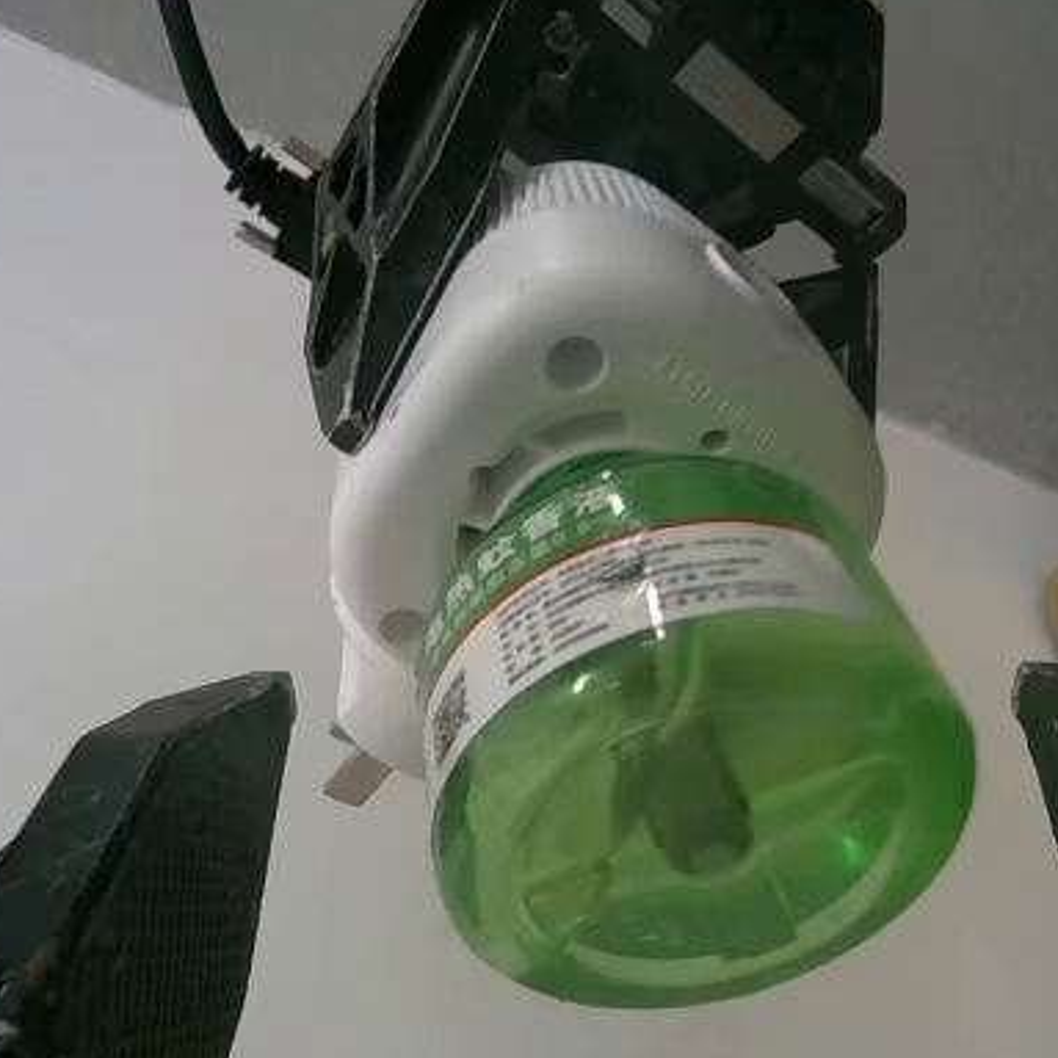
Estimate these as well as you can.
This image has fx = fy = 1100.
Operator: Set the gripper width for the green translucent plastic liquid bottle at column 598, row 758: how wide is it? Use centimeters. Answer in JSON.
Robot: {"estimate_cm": 4.8}
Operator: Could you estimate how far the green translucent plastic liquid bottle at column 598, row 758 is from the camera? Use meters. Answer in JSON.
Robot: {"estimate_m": 0.090}
